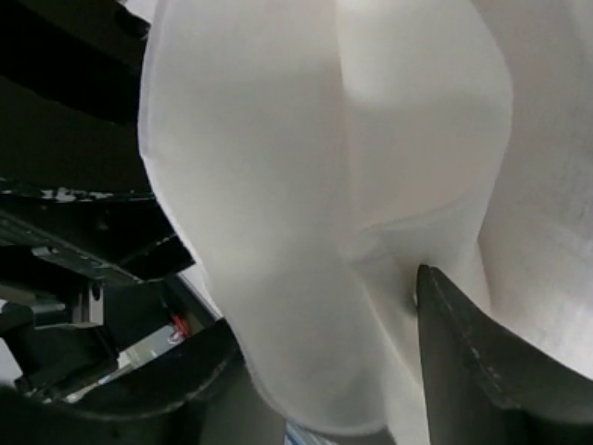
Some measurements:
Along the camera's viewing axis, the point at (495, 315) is 18.3 cm out.
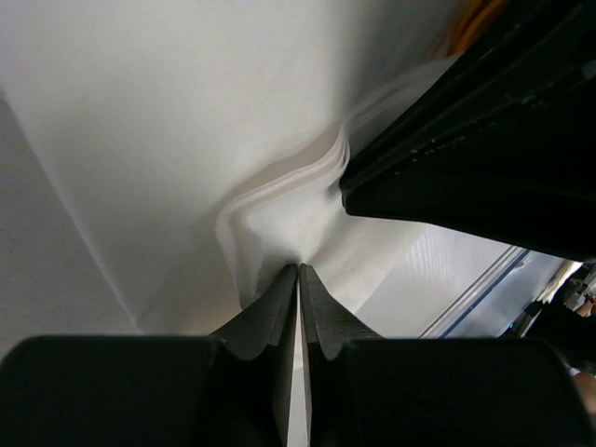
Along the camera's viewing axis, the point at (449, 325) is 43.4 cm out.
